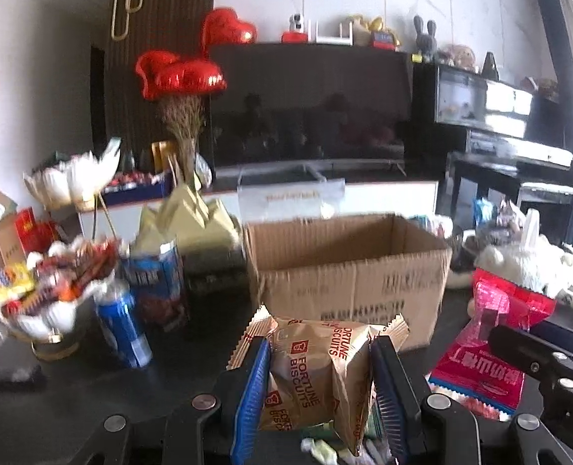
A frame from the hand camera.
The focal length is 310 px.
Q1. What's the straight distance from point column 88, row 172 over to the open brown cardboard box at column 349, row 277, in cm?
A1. 43.2 cm

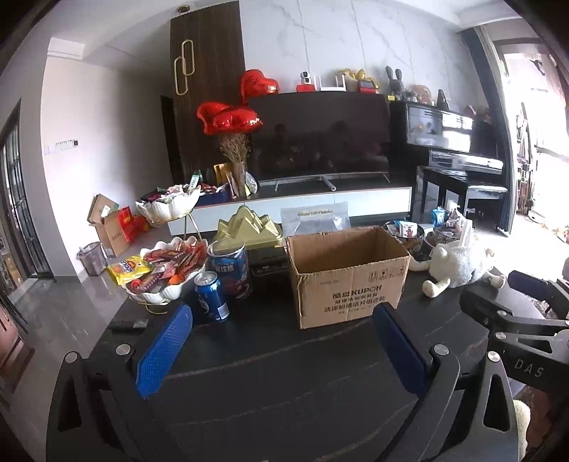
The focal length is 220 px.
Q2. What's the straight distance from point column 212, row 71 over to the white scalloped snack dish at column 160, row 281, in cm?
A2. 177.0 cm

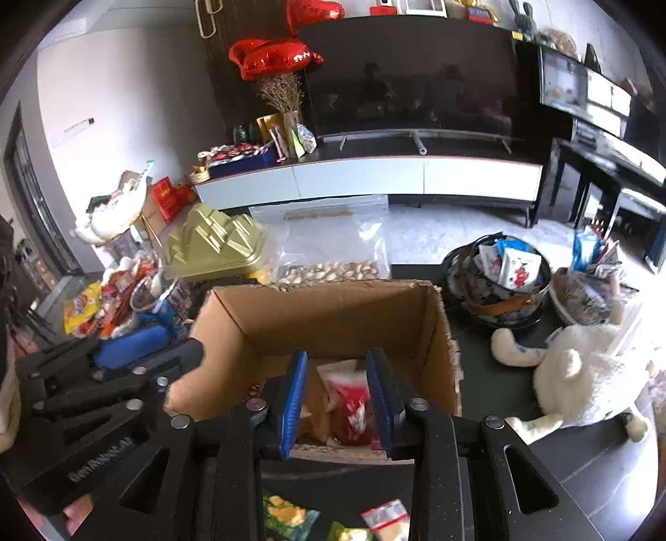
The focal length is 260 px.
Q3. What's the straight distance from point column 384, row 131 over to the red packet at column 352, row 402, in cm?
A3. 142.1 cm

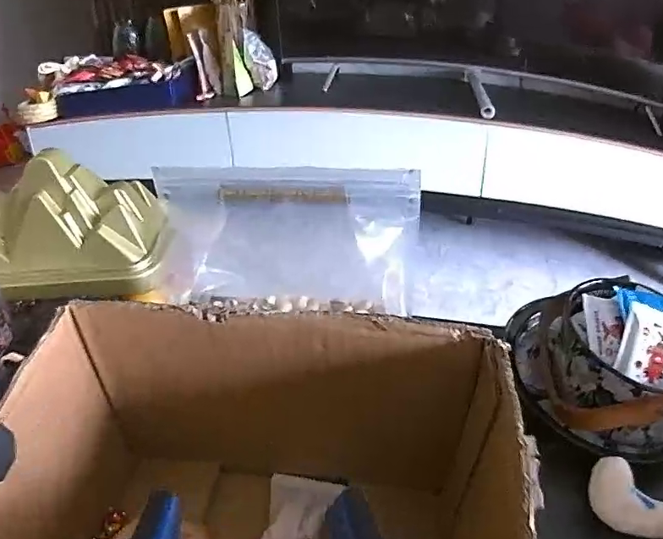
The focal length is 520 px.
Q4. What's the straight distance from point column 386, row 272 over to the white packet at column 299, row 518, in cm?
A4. 19.8 cm

